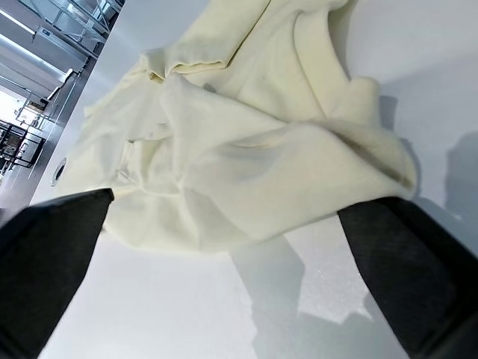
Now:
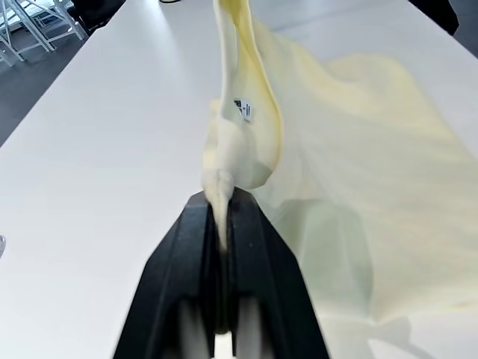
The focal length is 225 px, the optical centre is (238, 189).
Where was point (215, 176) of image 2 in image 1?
moved
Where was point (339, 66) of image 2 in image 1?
out of view
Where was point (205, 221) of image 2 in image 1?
on the gripper
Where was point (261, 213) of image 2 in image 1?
on the gripper
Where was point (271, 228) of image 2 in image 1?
on the gripper
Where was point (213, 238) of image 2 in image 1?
on the gripper
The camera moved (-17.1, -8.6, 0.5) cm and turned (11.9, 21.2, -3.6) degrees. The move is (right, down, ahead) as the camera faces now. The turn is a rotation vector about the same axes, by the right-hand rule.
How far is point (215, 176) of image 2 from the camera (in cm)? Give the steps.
Match in image 1: it moved, so can't triangulate
Estimated depth ≈ 7.8 cm
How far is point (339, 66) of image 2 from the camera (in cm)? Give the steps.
Match in image 1: out of view, so can't triangulate
Estimated depth ≈ 29.7 cm
